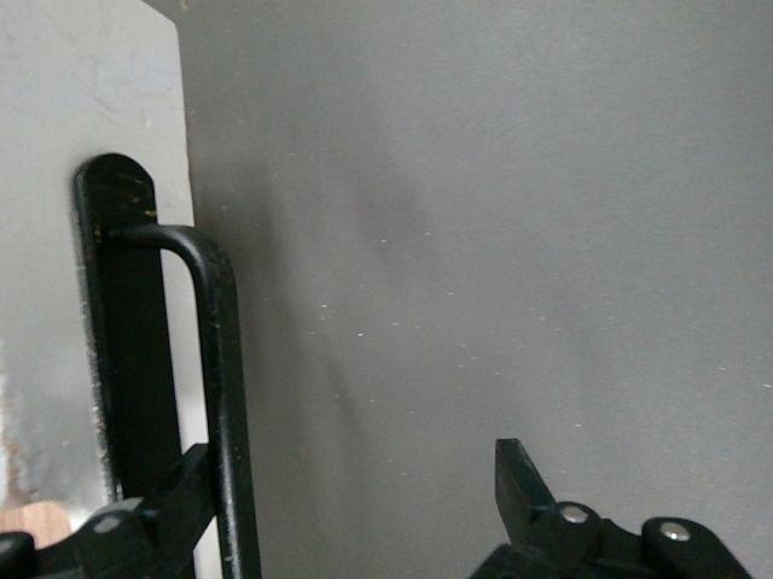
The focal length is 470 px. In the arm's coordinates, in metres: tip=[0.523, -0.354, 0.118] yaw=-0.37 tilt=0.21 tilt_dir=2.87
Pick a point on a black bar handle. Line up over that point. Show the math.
Black bar handle: at (224, 363)
Spot straight below the gripper: (416, 373)
Gap right in the picture ≈ -0.031 m
Gap up in the picture ≈ 0.046 m
Picture right, in the arm's axes = (cos(yaw), sin(yaw)) = (cos(-0.37), sin(-0.37)) = (0.932, -0.362)
Picture up, in the arm's axes = (-sin(yaw), cos(yaw)) = (0.362, 0.932)
Move = gap right × picture right + gap up × picture up = -0.031 × (0.932, -0.362) + 0.046 × (0.362, 0.932) = (-0.012, 0.054) m
Goal = tip + move = (0.523, -0.354) + (-0.012, 0.054) = (0.511, -0.300) m
Length of the move = √((-0.012)² + 0.054²) = 0.055 m
Lined up before moving (within 0.02 m)? 0.055 ≥ 0.02, so no
